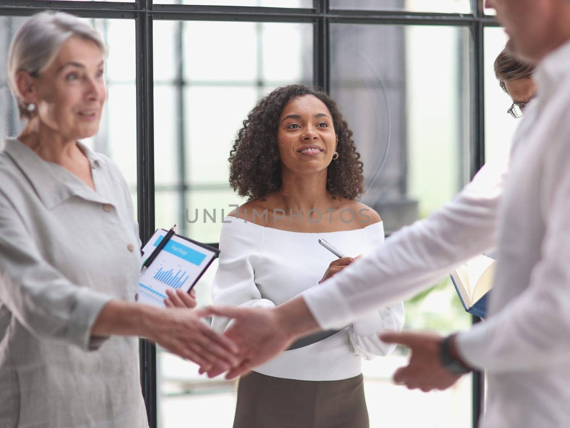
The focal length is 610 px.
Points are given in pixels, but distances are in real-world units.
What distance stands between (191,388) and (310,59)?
197 centimetres

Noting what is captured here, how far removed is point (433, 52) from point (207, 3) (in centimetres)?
134

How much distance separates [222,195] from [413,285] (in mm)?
1906

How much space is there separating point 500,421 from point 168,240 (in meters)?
1.18

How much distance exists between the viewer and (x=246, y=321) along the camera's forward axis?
1.81 meters

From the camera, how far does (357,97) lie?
11.5 feet

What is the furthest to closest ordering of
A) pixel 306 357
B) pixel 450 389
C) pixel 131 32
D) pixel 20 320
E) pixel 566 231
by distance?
pixel 450 389 → pixel 131 32 → pixel 306 357 → pixel 20 320 → pixel 566 231

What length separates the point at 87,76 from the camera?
5.48ft

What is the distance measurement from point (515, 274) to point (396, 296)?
0.46 meters

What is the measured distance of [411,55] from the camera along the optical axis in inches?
141

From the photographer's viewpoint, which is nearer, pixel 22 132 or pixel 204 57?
pixel 22 132

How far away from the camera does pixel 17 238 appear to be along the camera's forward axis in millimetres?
1504

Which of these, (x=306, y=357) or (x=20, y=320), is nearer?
(x=20, y=320)

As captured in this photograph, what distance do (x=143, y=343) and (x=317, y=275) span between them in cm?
124

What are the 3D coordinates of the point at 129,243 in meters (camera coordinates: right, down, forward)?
(-0.46, 0.09, 1.82)

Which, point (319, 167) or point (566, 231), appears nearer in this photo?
point (566, 231)

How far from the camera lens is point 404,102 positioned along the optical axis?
360 cm

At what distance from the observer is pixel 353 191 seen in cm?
282

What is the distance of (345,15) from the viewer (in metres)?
3.40

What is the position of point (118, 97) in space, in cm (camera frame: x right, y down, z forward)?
(-87, -61, 320)

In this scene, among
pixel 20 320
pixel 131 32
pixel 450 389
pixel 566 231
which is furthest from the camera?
pixel 450 389

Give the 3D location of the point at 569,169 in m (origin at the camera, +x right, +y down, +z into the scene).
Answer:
(0.49, -0.08, 1.05)

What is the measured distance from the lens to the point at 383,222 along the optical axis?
11.8 feet
